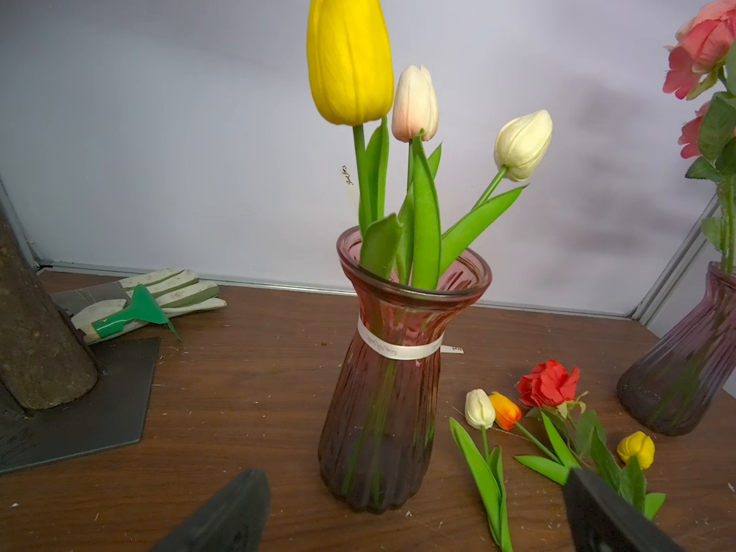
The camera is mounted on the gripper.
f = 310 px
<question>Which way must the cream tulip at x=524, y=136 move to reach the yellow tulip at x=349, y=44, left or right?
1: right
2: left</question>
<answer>2</answer>
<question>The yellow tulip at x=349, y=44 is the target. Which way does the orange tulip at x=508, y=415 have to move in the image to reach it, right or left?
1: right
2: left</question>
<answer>2</answer>
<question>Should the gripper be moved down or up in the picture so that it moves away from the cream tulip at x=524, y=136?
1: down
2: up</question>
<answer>1</answer>
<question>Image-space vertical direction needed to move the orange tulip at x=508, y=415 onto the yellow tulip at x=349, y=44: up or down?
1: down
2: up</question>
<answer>2</answer>
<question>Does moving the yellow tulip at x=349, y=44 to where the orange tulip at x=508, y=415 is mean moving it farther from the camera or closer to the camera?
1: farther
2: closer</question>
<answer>1</answer>
